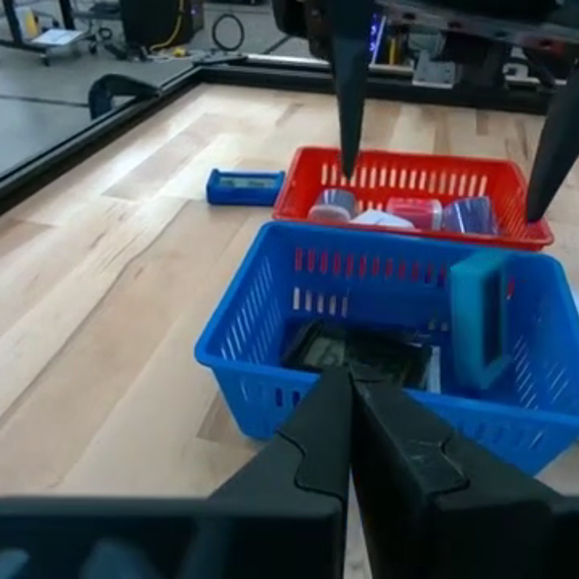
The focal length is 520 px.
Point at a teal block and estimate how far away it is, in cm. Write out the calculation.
Location: (481, 322)
Edge pixels: (476, 390), (480, 250)
Size in pixels = √((480 − 476)² + (390 − 250)²) = 140 px
True size ≈ 6.9 cm
Depth = focal length × true size / size in pixels = 520 × 6.9 / 140 = 25.6 cm
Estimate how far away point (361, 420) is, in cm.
8.5
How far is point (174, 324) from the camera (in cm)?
30.2
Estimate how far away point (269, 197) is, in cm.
41.6
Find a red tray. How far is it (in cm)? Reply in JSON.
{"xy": [427, 169], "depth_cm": 36.6}
